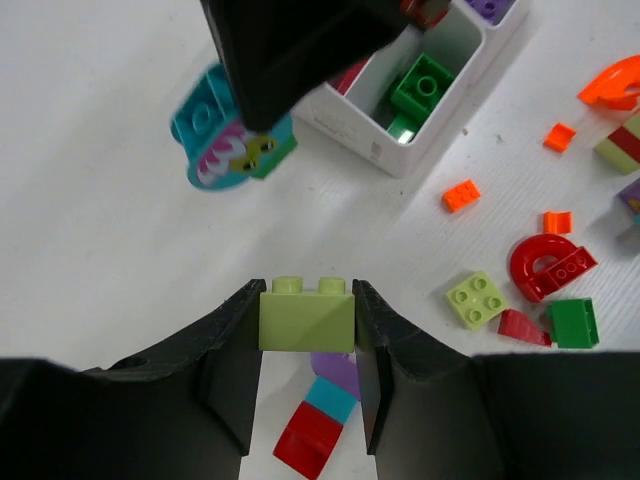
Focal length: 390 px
Question: More than 1.6 inches between the camera and point (x=377, y=336)?
Answer: Yes

Question: So how far away from us is point (x=89, y=135) in this picture? Tell me briefly.
Answer: The distance from the camera to point (x=89, y=135) is 14.4 inches.

Question: how far behind point (x=574, y=166), depth-wise, is point (x=43, y=282)? Tell me briefly.
Answer: The camera's distance to point (x=43, y=282) is greater than its distance to point (x=574, y=166) by 2.1 inches.

Question: Measure point (x=89, y=135) to point (x=579, y=105), straight line. Tell me briefly.
Answer: The straight-line distance between point (x=89, y=135) and point (x=579, y=105) is 16.7 inches.

Question: How much distance separates the camera from point (x=472, y=272)? Tell me briefly.
Answer: The distance between the lens and point (x=472, y=272) is 11.6 inches.

Question: depth from camera for point (x=579, y=105)
Tell me briefly.
Answer: The camera sees point (x=579, y=105) at a depth of 11.9 inches.

Question: Estimate how far from the lens point (x=298, y=76) is. Tell me briefly.
Answer: The distance from the camera to point (x=298, y=76) is 5.9 inches.

